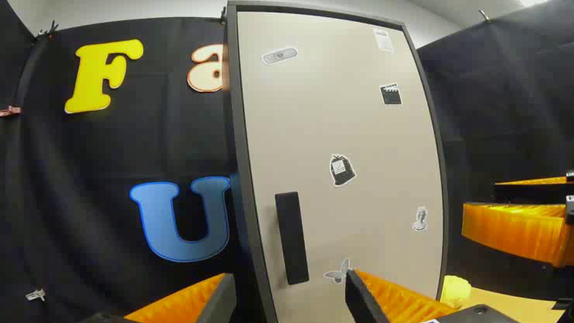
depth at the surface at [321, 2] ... 49.7 inches.
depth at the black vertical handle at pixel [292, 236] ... 12.1 inches.
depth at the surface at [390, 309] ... 3.6 inches.
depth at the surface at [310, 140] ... 14.0 inches.
